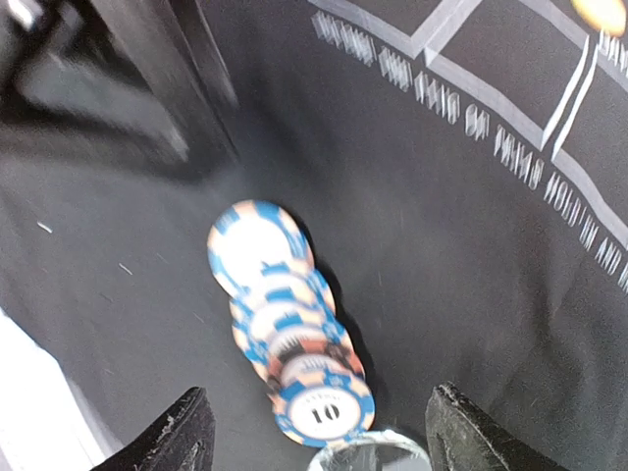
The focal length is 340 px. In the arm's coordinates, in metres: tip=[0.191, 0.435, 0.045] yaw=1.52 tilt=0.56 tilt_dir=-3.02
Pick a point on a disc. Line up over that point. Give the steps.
Disc: at (253, 235)
Spot straight below the gripper: (326, 383)
Error right in the picture ≈ -0.028 m
Error up in the picture ≈ 0.056 m
Picture right, in the arm's axes = (cos(yaw), sin(yaw)) = (cos(1.52), sin(1.52)) = (0.051, 0.999)
Picture up, in the arm's axes = (-sin(yaw), cos(yaw)) = (-0.999, 0.051)
Move = error right * picture right + error up * picture up = -0.028 * (0.051, 0.999) + 0.056 * (-0.999, 0.051) = (-0.057, -0.025) m
Target = tip + move = (0.191, 0.435) + (-0.057, -0.025) = (0.134, 0.410) m
Length of the move = sqrt((-0.057)^2 + (-0.025)^2) = 0.062 m
Lined up before the move (within 0.02 m)? 0.062 >= 0.02, so no
